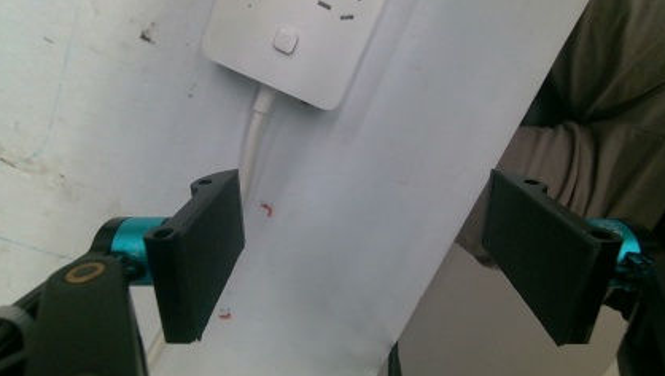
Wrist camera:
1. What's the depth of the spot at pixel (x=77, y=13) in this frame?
0.207 meters
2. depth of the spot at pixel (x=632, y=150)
0.400 meters
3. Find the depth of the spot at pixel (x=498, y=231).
0.107 meters
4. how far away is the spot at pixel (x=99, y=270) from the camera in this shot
0.065 meters
